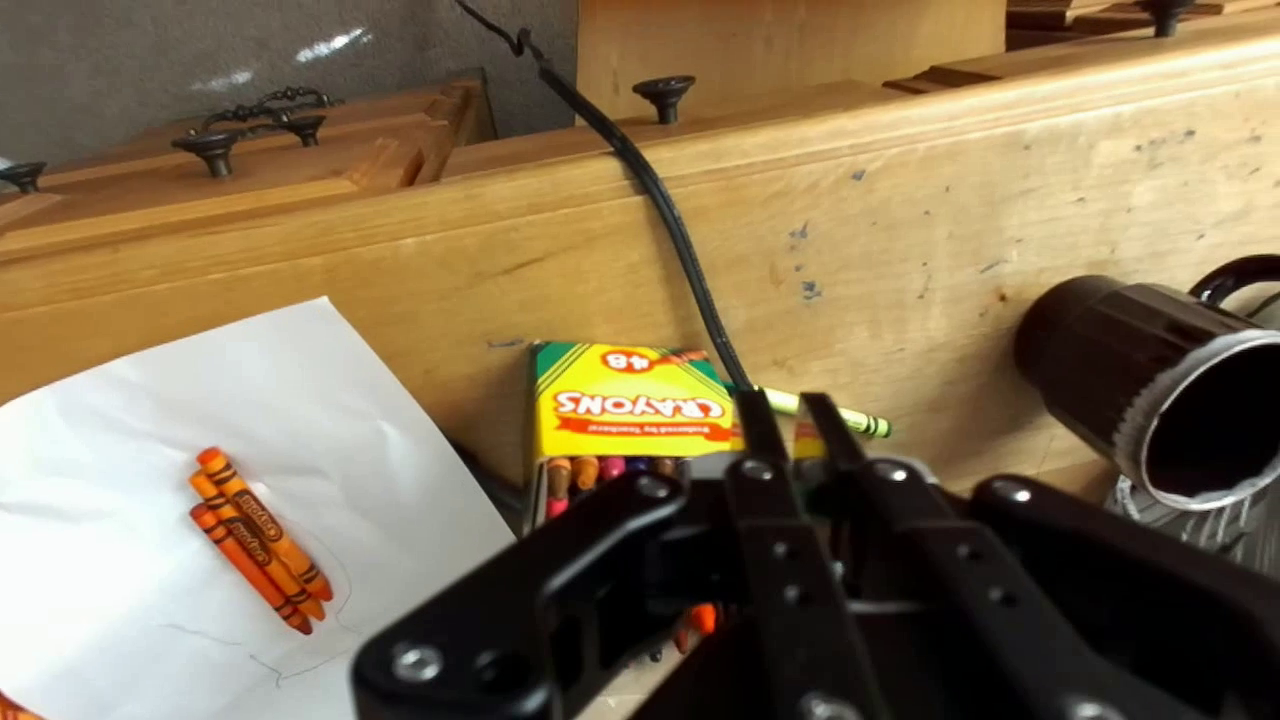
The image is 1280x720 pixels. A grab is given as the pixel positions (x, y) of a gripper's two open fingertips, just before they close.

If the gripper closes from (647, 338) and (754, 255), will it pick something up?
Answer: No

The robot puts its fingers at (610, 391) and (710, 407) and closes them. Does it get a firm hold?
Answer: No

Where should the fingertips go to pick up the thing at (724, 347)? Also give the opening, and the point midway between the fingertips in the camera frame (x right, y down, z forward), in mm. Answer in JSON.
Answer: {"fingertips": [[638, 266], [745, 284]], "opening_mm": 46, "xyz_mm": [19, -35, 296]}

